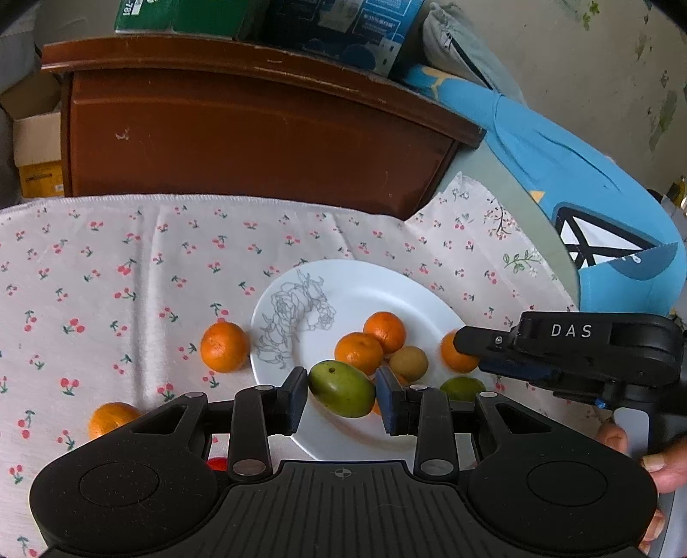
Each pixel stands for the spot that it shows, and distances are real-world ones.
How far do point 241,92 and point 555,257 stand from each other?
33.5 centimetres

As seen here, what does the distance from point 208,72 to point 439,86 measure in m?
0.344

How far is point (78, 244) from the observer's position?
0.199 metres

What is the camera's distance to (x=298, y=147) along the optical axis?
0.298 metres

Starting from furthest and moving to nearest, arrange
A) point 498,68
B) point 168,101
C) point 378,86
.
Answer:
1. point 498,68
2. point 378,86
3. point 168,101

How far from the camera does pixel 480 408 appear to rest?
0.284 feet

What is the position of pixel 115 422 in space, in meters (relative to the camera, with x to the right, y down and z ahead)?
(-0.109, 0.060, 0.116)

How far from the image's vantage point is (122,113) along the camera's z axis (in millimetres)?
198

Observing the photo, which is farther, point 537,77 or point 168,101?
point 537,77

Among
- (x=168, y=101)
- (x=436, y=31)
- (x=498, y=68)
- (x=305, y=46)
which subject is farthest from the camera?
(x=305, y=46)

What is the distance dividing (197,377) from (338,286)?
0.139 meters

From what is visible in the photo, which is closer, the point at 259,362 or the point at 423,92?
the point at 259,362

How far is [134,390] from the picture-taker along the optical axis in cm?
15.3

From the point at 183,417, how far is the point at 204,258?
194 millimetres

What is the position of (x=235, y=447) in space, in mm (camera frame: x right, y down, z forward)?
(-26, 36, 67)

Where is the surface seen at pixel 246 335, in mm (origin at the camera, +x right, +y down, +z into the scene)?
(-60, 24, 189)

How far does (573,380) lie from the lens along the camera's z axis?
0.158 meters

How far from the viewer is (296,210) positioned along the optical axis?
13.25 inches

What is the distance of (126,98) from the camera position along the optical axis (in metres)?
0.190

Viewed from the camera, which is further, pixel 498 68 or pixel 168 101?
pixel 498 68

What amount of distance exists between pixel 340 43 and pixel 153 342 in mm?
488

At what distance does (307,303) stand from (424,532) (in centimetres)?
21.0

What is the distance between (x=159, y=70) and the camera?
0.183 meters
